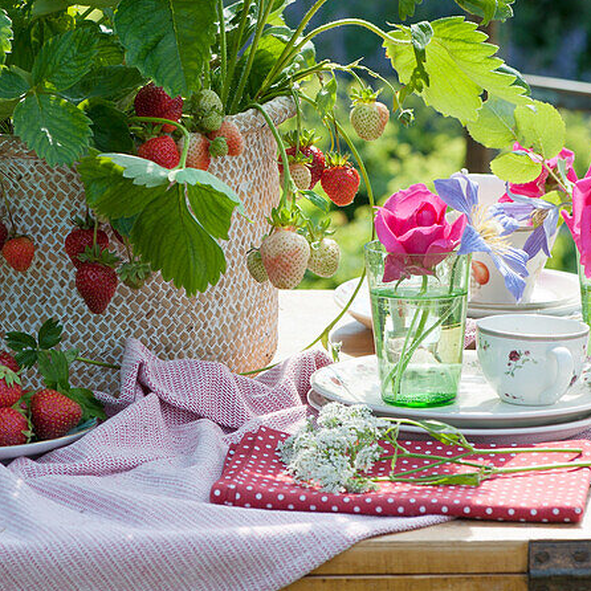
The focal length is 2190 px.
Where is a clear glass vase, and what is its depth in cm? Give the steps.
Location: (419, 322)
Edge pixels: (414, 255), (423, 404)
Apparent size = √((423 − 414)² + (404 − 255)²) = 149 px
Real size ≈ 10.4 cm
Depth = focal length × real size ÷ apparent size = 2190 × 10.4 ÷ 149 = 152.9 cm
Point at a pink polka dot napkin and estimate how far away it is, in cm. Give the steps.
Location: (402, 500)
Edge pixels: (216, 481), (589, 490)
Apparent size = √((589 − 216)² + (490 − 481)²) = 373 px
Real size ≈ 23.8 cm
Depth = focal length × real size ÷ apparent size = 2190 × 23.8 ÷ 373 = 139.7 cm
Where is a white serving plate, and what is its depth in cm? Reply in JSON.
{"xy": [472, 395], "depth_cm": 154.3}
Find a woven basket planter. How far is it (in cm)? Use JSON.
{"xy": [49, 277], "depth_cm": 155.6}
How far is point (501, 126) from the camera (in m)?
1.641
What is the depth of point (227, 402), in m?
1.546
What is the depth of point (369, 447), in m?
1.434
